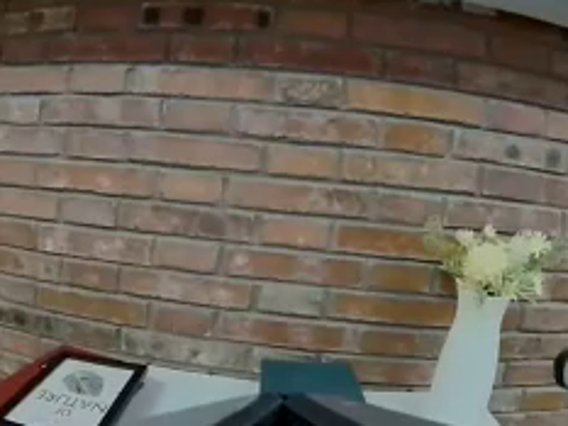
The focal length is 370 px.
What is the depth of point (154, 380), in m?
0.60
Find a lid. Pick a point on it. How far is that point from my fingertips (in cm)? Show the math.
Where the fingertips would meet: pixel (297, 387), depth ≈ 11.0 cm
Lid: pixel (313, 378), depth ≈ 53.3 cm
Forward = object depth - fingertip depth = 53.3 - 11.0 = 42.3 cm
Right of the fingertips ≈ 5.5 cm
Down from the fingertips ≈ 19.1 cm
Straight-line distance = √(forward² + right² + down²) = √(42.3² + 5.5² + 19.1²) = 46.7 cm
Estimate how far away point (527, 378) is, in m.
0.61
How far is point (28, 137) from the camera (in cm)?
61.5
